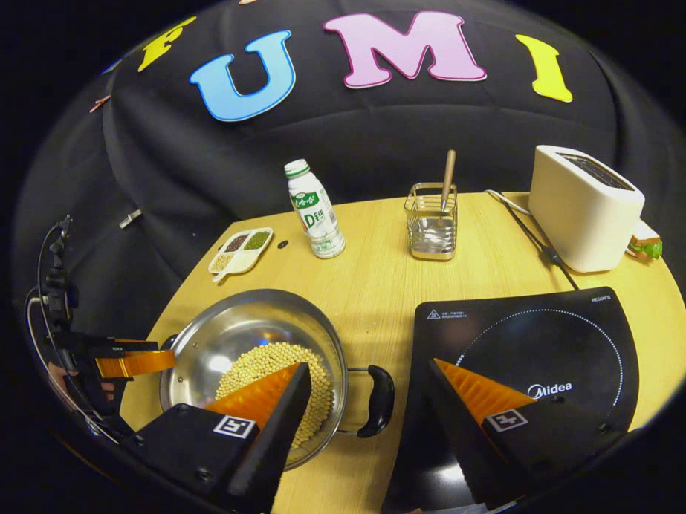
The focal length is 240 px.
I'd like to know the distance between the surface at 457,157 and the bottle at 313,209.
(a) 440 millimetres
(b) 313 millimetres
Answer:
(a)
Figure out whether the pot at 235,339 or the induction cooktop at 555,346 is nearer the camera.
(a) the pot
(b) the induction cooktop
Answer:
(b)
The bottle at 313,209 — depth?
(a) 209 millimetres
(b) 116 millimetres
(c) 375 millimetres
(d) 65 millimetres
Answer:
(c)
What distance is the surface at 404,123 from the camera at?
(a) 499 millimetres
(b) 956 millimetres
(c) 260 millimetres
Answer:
(a)
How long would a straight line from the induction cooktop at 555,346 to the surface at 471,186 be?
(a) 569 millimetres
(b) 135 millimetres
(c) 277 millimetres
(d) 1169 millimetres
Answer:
(a)
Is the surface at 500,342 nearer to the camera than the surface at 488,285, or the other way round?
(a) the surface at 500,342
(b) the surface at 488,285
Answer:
(a)
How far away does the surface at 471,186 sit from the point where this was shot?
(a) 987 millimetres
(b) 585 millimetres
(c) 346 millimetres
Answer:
(b)
